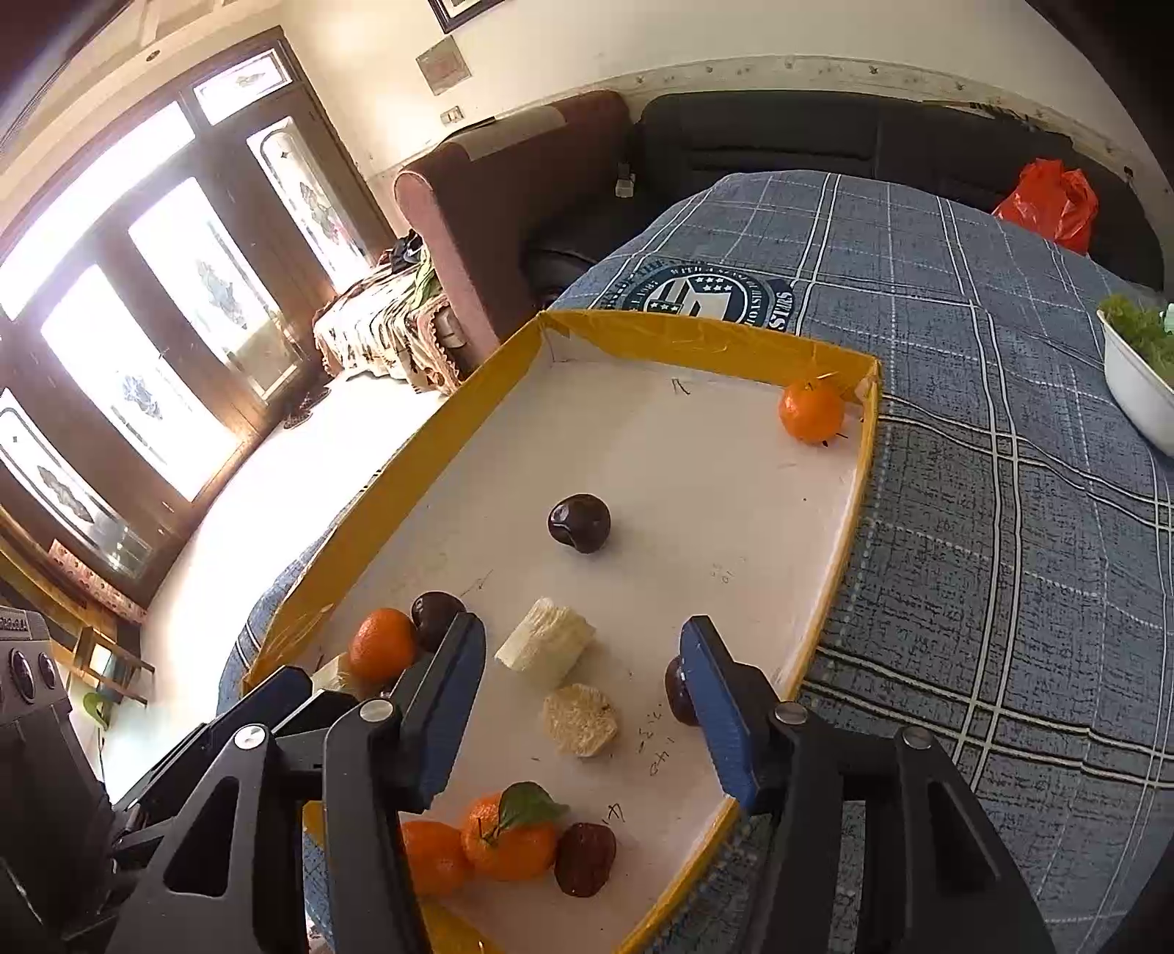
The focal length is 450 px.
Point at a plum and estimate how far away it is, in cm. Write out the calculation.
Location: (579, 522)
Edges: (552, 507), (609, 535)
Apparent size = √((609 - 552)² + (535 - 507)²) = 64 px
Real size ≈ 3.0 cm
Distance from the camera = focal length · real size / apparent size = 450 · 3.0 / 64 = 21.1 cm
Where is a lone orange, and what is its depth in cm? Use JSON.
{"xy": [811, 410], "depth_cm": 20.2}
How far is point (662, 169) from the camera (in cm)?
119.2
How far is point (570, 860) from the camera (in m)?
0.12
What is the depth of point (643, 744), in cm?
15.8
